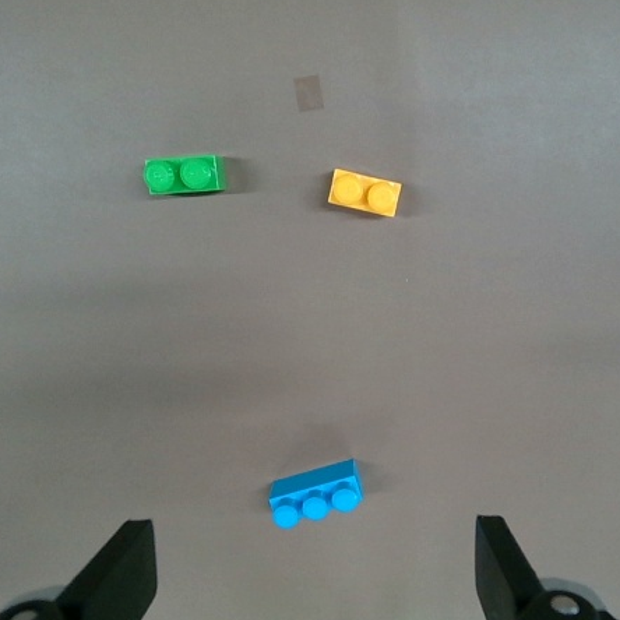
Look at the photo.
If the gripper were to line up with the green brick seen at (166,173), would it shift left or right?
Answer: Left.
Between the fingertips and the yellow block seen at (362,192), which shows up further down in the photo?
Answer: The fingertips.
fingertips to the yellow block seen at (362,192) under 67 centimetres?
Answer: Yes.
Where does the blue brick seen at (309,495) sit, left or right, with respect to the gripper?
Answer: Left.
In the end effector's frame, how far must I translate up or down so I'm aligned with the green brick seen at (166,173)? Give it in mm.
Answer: 164 millimetres up.
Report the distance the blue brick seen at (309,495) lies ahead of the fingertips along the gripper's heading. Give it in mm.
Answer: 388 millimetres.
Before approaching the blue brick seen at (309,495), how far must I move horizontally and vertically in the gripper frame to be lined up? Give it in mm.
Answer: 35 millimetres left; 152 millimetres down.
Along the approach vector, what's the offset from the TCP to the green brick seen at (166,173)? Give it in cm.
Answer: 31.9 centimetres.
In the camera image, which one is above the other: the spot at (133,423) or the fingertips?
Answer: The spot at (133,423).
